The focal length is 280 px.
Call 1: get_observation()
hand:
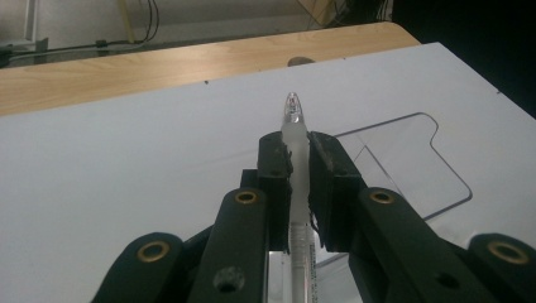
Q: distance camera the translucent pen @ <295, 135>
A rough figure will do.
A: About 102 mm
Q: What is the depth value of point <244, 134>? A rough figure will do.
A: About 284 mm
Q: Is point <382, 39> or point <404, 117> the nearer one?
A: Point <404, 117>
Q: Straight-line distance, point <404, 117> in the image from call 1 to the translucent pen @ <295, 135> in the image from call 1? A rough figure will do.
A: About 287 mm
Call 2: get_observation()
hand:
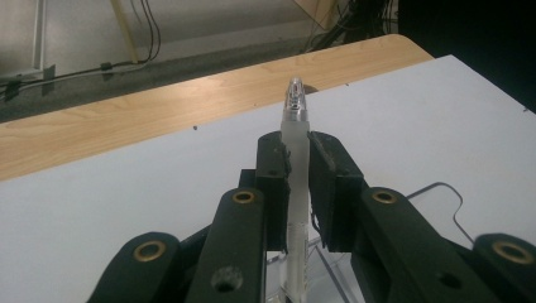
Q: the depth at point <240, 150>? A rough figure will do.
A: About 281 mm
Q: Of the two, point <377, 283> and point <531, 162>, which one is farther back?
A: Point <531, 162>
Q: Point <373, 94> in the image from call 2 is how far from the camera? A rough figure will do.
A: About 350 mm
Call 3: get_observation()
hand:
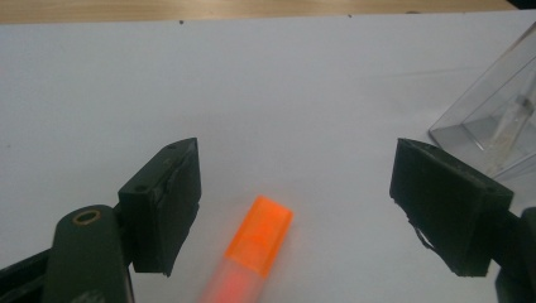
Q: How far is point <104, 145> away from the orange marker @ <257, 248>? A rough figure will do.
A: About 121 mm
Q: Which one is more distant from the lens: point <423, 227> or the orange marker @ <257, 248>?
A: The orange marker @ <257, 248>
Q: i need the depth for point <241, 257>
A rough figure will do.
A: About 137 mm
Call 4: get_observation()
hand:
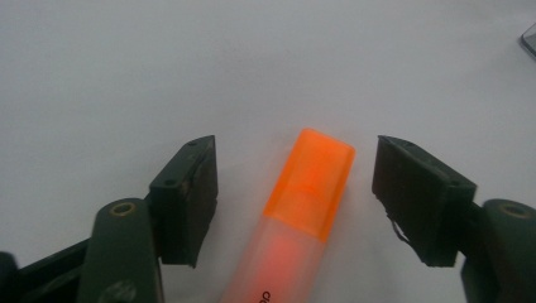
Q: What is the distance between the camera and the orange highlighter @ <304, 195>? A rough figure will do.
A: About 97 mm
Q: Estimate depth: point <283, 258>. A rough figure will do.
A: About 88 mm
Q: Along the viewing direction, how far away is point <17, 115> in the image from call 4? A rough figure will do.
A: About 118 mm
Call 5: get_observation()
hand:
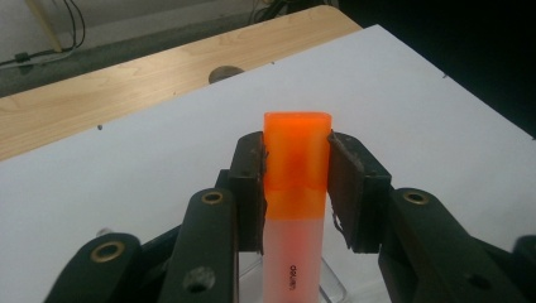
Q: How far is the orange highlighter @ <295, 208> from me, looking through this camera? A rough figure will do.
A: About 96 mm
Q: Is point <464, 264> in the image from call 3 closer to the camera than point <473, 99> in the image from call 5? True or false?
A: True
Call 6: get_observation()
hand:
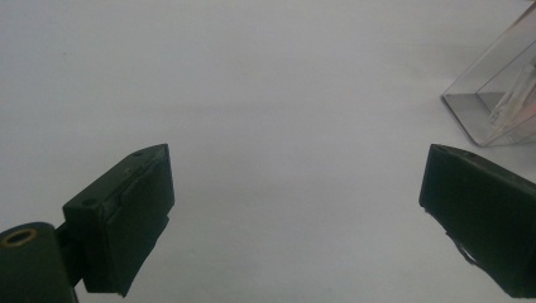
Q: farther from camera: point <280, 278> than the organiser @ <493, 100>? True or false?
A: False
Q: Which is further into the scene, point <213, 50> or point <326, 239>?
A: Point <213, 50>
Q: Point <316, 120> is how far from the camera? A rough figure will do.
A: About 203 mm
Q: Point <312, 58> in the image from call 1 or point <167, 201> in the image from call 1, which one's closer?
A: Point <167, 201> in the image from call 1
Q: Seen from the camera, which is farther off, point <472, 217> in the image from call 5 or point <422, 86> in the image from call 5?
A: Point <422, 86> in the image from call 5
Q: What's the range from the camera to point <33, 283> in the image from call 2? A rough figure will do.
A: About 197 mm
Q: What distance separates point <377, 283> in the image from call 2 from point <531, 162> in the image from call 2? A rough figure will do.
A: About 353 mm
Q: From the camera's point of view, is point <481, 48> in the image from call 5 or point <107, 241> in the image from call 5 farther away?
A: Point <481, 48> in the image from call 5
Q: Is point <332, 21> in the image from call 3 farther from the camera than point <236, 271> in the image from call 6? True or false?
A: True
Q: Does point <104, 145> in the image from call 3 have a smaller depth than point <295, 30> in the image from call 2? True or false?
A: True
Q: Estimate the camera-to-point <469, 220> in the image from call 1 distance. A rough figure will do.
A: About 261 mm
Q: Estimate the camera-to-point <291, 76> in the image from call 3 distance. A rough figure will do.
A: About 251 mm
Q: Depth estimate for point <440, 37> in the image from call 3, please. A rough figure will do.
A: About 346 mm
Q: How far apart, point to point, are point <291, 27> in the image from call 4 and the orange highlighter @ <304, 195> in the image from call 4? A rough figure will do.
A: About 108 mm
